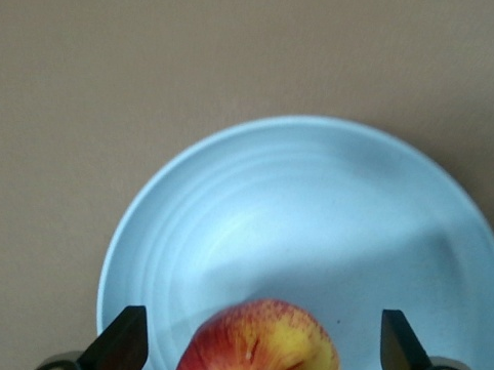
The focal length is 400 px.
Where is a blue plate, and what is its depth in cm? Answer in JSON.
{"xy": [318, 213], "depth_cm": 20.5}
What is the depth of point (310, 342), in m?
0.165
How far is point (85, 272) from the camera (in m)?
0.222
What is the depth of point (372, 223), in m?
0.202
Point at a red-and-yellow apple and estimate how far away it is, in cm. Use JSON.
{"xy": [260, 363], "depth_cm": 15.5}
